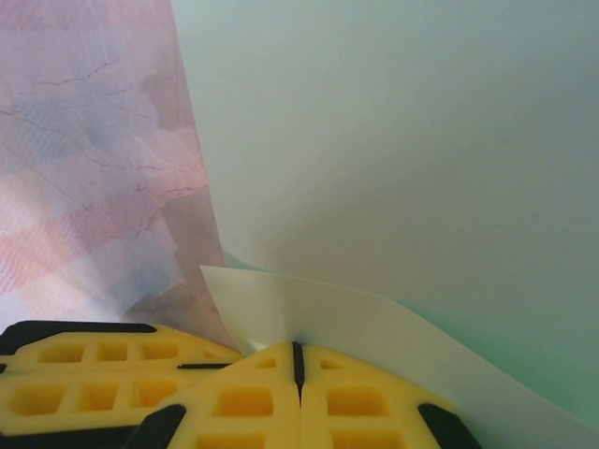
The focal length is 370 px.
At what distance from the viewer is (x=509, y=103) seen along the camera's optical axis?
46 mm

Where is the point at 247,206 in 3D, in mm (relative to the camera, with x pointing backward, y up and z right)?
(-82, 4, -11)

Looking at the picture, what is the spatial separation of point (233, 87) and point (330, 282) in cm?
4.3

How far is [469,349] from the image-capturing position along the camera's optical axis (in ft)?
0.212

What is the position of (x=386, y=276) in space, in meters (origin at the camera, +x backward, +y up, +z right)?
(-0.068, -0.009, 0.017)

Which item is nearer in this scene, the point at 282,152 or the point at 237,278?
the point at 282,152

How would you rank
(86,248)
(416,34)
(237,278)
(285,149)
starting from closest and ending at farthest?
(416,34) < (285,149) < (237,278) < (86,248)

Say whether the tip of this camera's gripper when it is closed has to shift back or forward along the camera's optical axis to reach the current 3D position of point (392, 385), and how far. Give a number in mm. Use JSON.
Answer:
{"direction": "back", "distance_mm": 25}

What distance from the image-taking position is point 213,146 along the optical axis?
80 millimetres

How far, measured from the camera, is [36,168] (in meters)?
0.140

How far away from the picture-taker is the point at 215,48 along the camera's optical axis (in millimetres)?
68

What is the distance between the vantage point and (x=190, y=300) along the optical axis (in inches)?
4.54

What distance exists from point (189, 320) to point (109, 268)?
0.145 feet

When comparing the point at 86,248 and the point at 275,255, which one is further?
the point at 86,248

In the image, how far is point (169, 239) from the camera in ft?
0.349

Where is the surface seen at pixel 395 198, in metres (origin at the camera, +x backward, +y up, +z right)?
(-0.061, 0.004, 0.017)

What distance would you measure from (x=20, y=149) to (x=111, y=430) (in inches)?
4.70

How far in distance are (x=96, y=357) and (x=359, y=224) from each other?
79 mm

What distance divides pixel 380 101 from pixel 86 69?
8.0 cm

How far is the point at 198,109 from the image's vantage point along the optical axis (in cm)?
7.7

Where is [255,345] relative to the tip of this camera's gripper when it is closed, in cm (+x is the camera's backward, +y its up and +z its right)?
(-1.2, 0.1, -1.3)

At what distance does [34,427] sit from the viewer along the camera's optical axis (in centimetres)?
7.2

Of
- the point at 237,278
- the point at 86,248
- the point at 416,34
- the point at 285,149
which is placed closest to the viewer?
the point at 416,34

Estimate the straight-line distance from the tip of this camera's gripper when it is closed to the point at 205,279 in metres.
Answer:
0.035

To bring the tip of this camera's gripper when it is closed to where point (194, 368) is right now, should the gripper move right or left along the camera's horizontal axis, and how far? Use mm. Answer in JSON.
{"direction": "left", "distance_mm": 29}

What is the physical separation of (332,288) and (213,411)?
0.032 m

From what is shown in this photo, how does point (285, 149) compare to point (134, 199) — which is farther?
point (134, 199)
